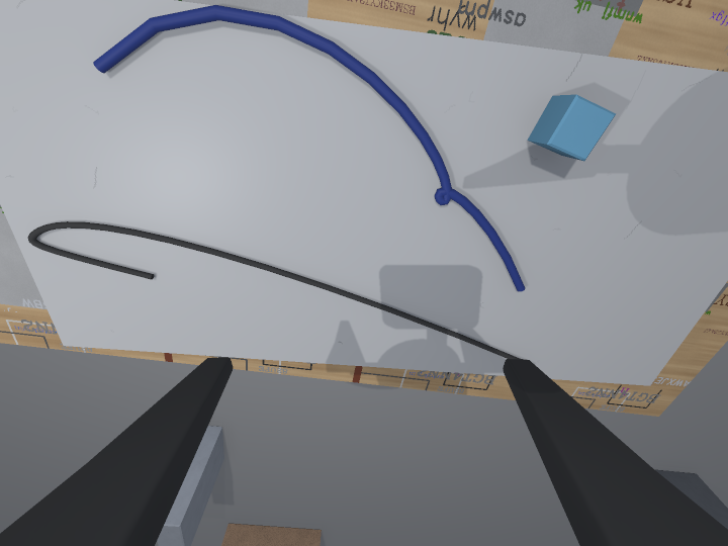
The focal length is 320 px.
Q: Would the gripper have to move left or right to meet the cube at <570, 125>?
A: right
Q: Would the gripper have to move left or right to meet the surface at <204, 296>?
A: left
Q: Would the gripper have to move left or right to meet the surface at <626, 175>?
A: right
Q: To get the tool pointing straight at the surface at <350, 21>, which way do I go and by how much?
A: 0.4in to the left and 3.8in up
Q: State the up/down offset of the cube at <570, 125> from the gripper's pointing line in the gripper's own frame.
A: 2.0in up
